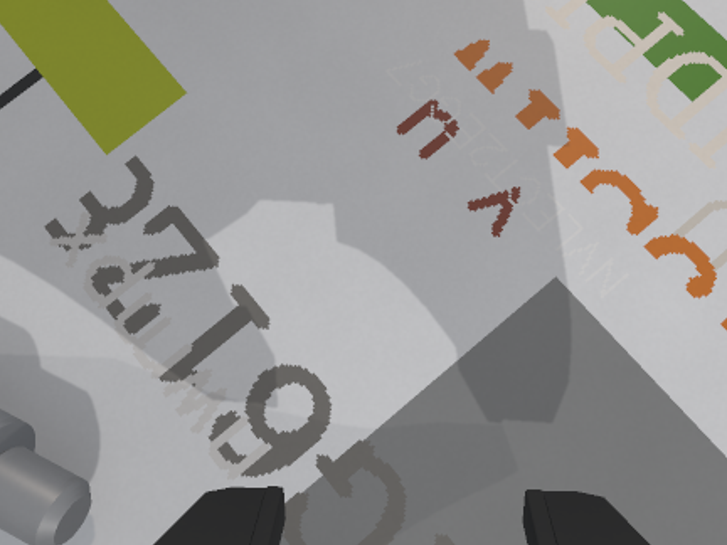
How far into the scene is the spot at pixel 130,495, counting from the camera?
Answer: 4.5 in.
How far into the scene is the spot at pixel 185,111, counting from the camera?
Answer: 5.1 in.
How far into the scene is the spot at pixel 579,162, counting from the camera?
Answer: 4.7 in.
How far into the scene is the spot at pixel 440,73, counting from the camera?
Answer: 5.0 in.
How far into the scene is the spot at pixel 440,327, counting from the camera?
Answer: 4.5 in.
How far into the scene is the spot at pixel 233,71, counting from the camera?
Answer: 5.1 in.
